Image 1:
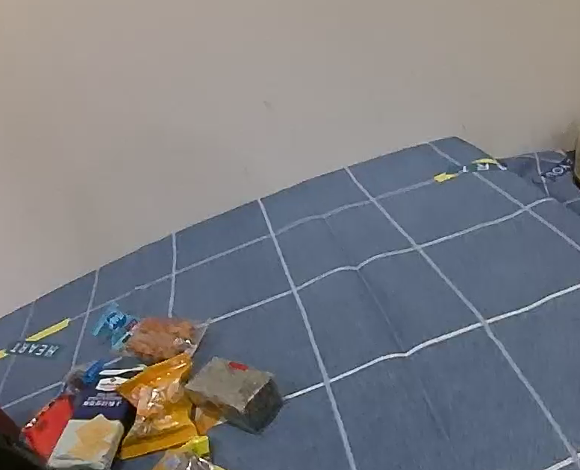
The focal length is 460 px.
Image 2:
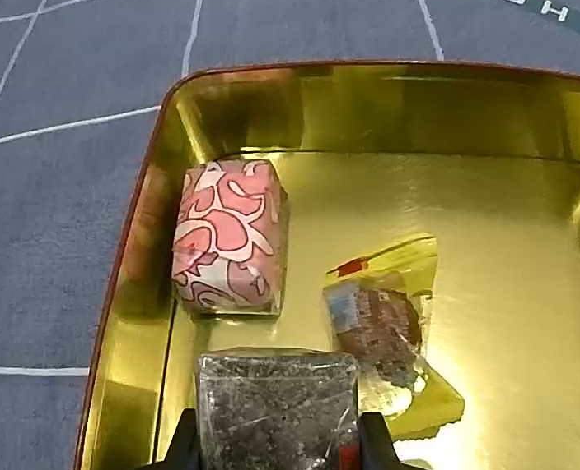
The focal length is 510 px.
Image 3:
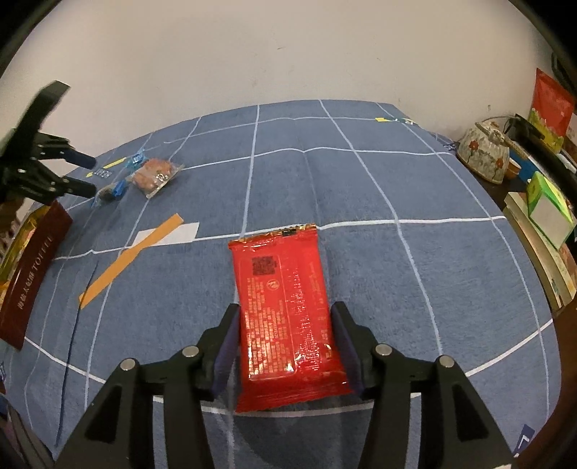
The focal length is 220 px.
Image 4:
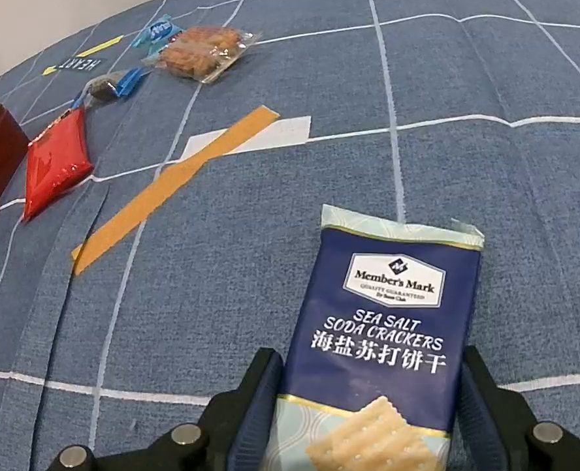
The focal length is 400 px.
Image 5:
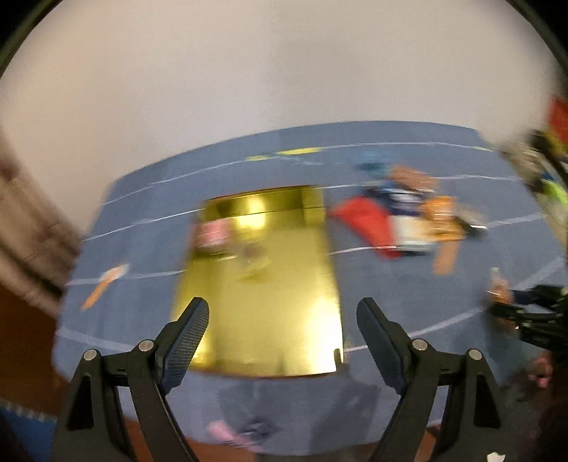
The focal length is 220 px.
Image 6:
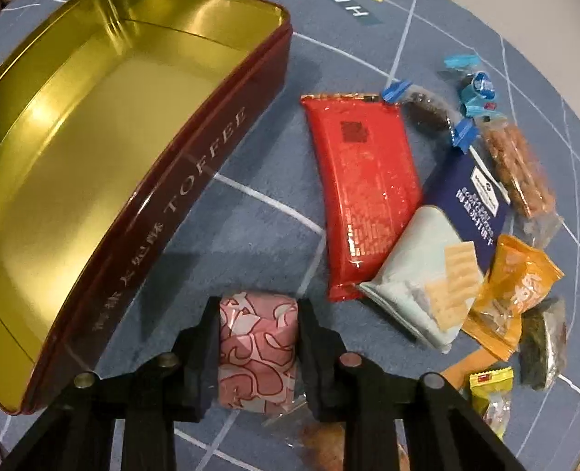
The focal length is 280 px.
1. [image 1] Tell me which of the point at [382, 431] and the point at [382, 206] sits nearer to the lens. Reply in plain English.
The point at [382, 431] is the nearer one.
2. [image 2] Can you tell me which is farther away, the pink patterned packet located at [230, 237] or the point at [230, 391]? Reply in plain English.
The pink patterned packet located at [230, 237], I'd say.
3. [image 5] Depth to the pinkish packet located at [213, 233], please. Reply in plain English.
The pinkish packet located at [213, 233] sits about 29.9 centimeters away.
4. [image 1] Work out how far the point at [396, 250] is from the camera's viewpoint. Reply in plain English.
About 42.8 centimeters from the camera.
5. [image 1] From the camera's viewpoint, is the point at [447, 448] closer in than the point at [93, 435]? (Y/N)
Y
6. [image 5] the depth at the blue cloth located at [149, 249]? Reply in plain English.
33.7 centimeters from the camera.
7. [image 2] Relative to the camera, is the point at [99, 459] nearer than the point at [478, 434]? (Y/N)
Y
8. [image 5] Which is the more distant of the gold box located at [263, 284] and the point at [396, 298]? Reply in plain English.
The farther one is the gold box located at [263, 284].
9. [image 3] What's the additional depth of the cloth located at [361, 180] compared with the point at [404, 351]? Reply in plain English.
Roughly 9.5 centimeters farther from the camera.
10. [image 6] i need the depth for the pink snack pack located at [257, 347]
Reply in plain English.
Depth: 10.0 centimeters.
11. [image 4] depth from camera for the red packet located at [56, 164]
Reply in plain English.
Roughly 23.8 centimeters.
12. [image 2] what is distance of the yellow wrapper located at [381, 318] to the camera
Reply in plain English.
Its depth is about 13.8 centimeters.
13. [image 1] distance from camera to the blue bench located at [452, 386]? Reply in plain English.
The depth is 27.2 centimeters.
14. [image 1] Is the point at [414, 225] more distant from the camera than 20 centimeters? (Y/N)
Y
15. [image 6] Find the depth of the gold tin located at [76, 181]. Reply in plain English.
About 12.6 centimeters from the camera.
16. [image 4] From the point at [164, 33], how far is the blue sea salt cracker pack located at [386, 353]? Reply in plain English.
Around 31.8 centimeters.
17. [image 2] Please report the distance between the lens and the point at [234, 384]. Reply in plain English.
I'd say 10.4 centimeters.
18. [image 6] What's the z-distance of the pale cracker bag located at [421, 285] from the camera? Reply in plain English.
Roughly 10.9 centimeters from the viewpoint.
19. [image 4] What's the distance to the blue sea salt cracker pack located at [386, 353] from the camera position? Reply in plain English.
Estimated at 10.6 centimeters.
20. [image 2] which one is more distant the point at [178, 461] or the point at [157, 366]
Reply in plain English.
That would be the point at [157, 366].
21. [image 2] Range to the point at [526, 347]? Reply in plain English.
Around 15.3 centimeters.
